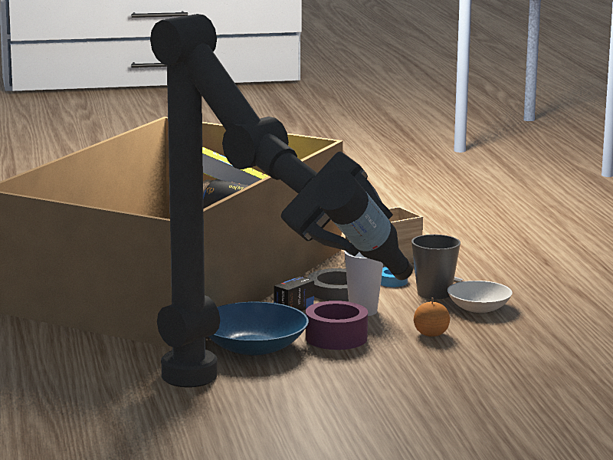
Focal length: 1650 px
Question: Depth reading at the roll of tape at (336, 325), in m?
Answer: 2.71 m

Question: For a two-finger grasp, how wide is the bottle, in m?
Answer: 0.06 m

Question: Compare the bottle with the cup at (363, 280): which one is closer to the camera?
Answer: The bottle

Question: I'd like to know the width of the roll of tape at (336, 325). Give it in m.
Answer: 0.10 m

